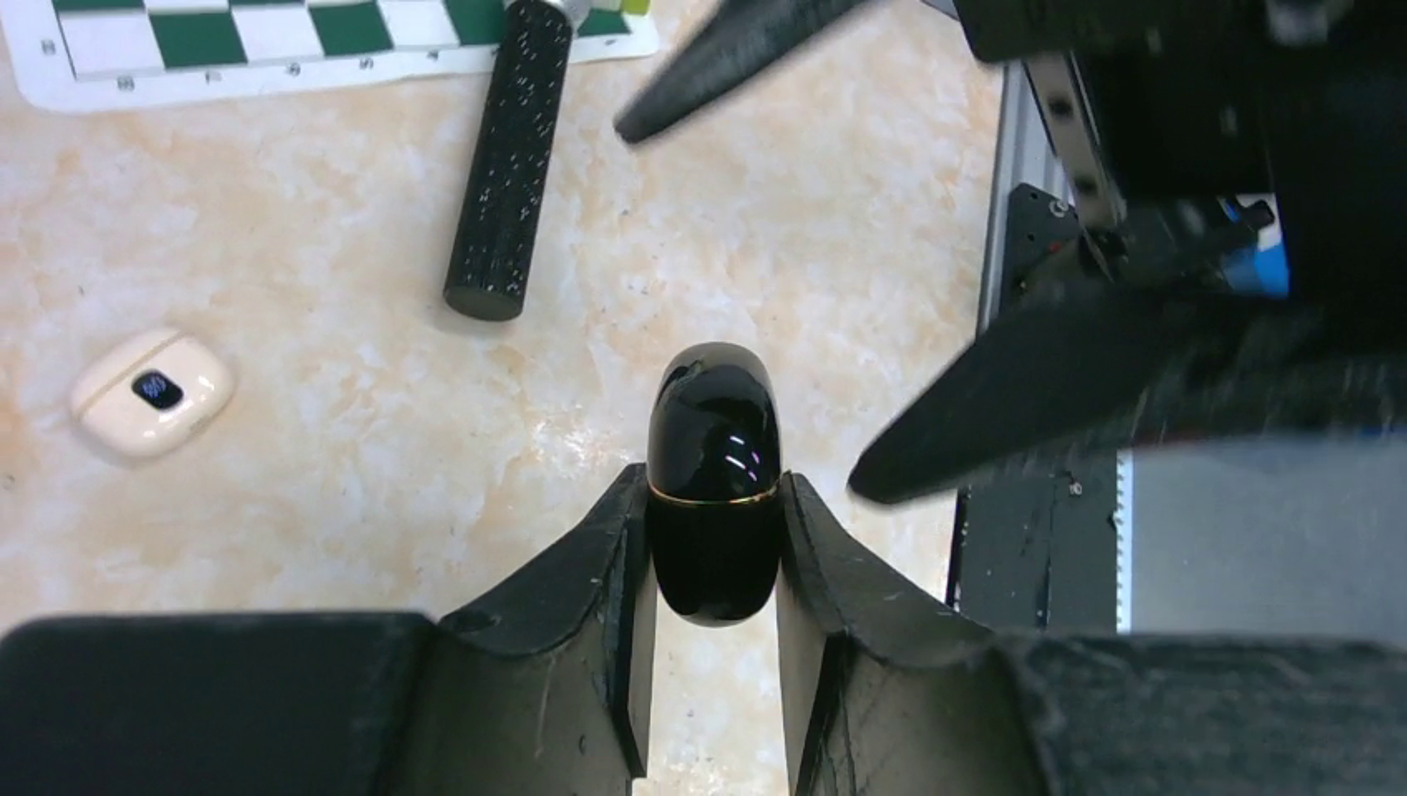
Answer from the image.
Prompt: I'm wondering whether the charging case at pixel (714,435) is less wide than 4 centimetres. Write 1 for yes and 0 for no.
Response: 1

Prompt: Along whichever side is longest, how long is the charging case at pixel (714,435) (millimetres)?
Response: 50 millimetres.

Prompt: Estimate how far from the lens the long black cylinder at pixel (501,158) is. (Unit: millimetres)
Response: 371 millimetres.

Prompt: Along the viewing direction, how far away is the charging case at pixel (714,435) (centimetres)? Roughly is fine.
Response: 11 centimetres.

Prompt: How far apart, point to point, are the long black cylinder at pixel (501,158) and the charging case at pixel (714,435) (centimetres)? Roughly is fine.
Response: 31 centimetres.

